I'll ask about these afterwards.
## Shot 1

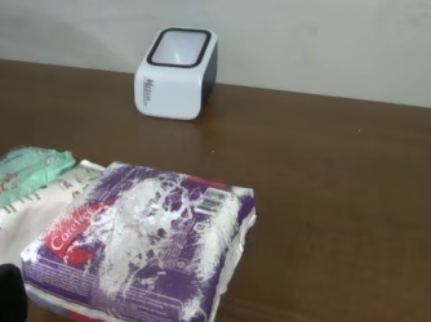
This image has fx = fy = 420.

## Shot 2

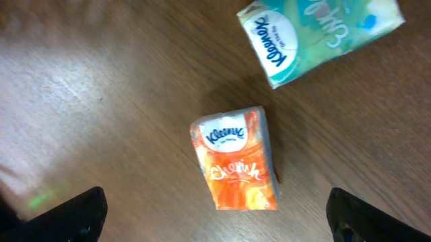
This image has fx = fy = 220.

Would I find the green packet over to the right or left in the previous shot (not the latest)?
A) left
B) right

A)

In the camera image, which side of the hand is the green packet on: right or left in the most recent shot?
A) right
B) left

A)

